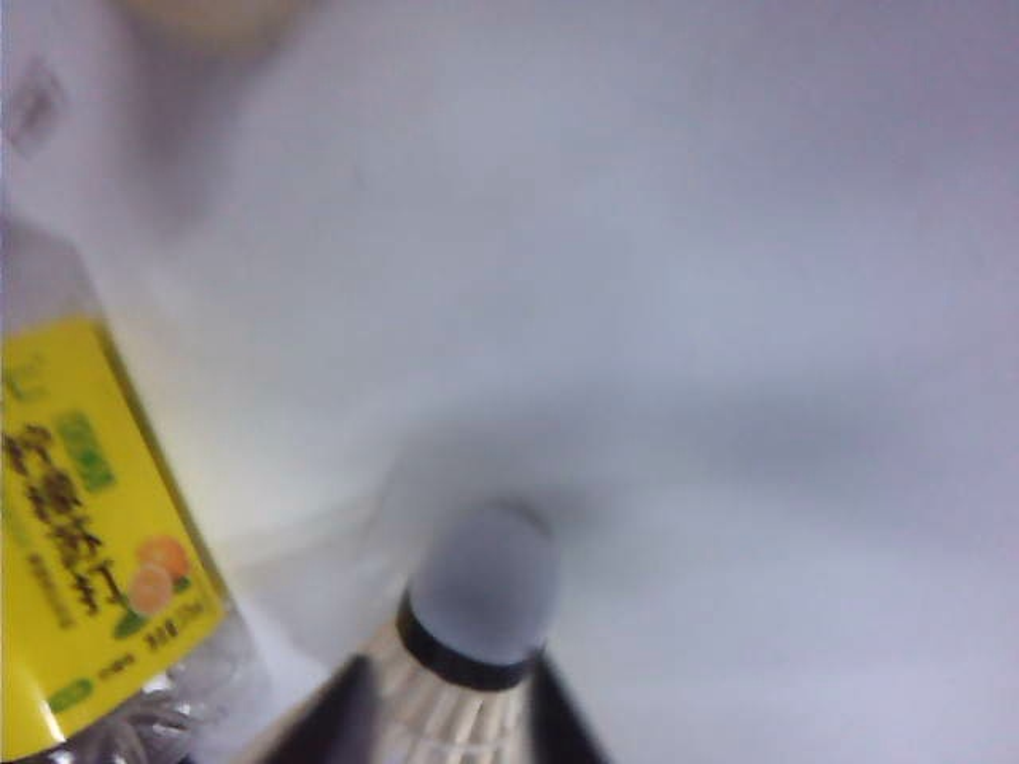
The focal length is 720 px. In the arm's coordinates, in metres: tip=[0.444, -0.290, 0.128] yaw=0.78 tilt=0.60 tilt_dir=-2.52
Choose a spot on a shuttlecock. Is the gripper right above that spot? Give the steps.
Shuttlecock: pixel (486, 556)
Spot straight below the gripper: (602, 525)
Error right in the picture ≈ -0.022 m
Error up in the picture ≈ -0.014 m
Picture right, in the arm's axes = (cos(yaw), sin(yaw)) = (cos(0.78), sin(0.78)) = (0.711, 0.703)
Picture up, in the arm's axes = (-sin(yaw), cos(yaw)) = (-0.703, 0.711)
Move = error right · picture right + error up · picture up = -0.022 · (0.711, 0.703) + (-0.014) · (-0.703, 0.711) = (-0.006, -0.025) m
New position = tip + move = (0.444, -0.290) + (-0.006, -0.025) = (0.438, -0.315) m
Length of the move = √((-0.006)² + (-0.025)²) = 0.026 m
Lined up (within 0.02 m)? 0.026 ≥ 0.02, so no
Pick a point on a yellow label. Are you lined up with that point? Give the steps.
Yellow label: pixel (112, 596)
Spot straight below the gripper: (602, 525)
Error right in the picture ≈ -0.097 m
Error up in the picture ≈ -0.035 m
Picture right, in the arm's axes = (cos(yaw), sin(yaw)) = (cos(0.78), sin(0.78)) = (0.711, 0.703)
Picture up, in the arm's axes = (-sin(yaw), cos(yaw)) = (-0.703, 0.711)
Move = error right · picture right + error up · picture up = -0.097 · (0.711, 0.703) + (-0.035) · (-0.703, 0.711) = (-0.044, -0.093) m
New position = tip + move = (0.444, -0.290) + (-0.044, -0.093) = (0.400, -0.383) m
Length of the move = √((-0.044)² + (-0.093)²) = 0.103 m
Lined up (within 0.02 m)? 0.103 ≥ 0.02, so no
